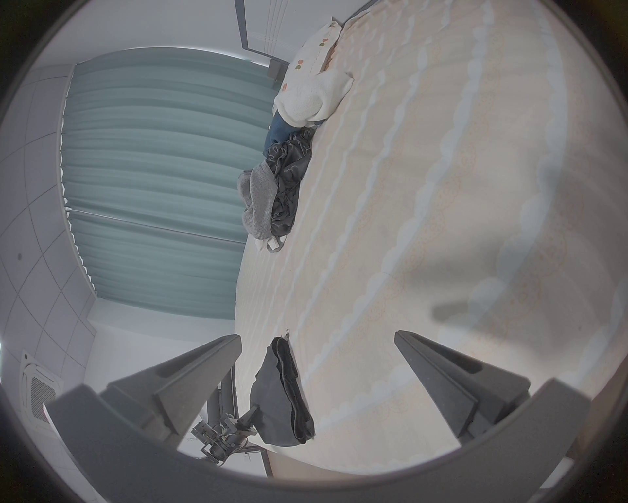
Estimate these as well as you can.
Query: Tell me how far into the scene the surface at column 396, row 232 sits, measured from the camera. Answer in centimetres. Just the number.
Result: 14.2
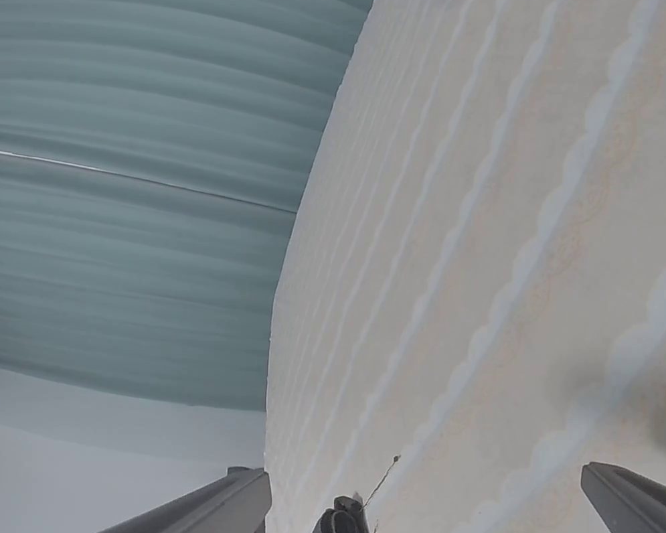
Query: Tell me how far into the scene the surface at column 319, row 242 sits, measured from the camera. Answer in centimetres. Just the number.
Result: 76.0
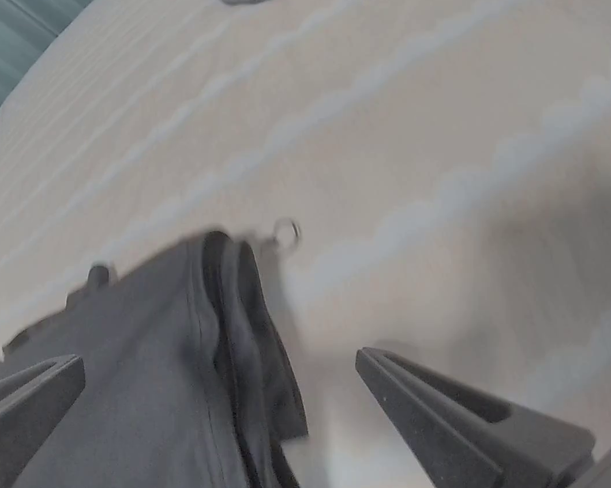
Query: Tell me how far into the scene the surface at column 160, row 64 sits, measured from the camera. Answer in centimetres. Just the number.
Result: 23.8
